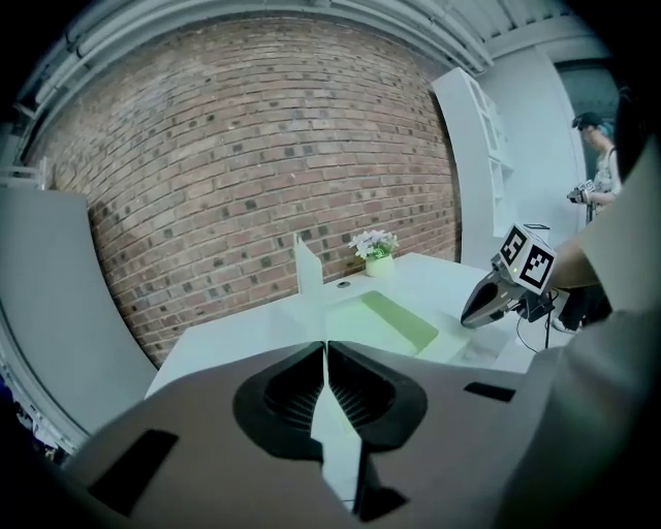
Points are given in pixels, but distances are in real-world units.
how far point (411,242) from point (378,173)
=> I get 441 mm.
Point (255,322): less than 300 mm from camera? True or false?
=> false
In the actual world, point (255,322) is how far from point (402,193)?
=> approx 932 mm
Of point (377,372) and point (402,193), which one is farther from the camera?
=> Looks like point (402,193).
Depth to point (378,173), please.
=> Maybe 691 mm.
Can you tell if point (366,155) is closer to the camera than point (420,255)? True or false?
=> true
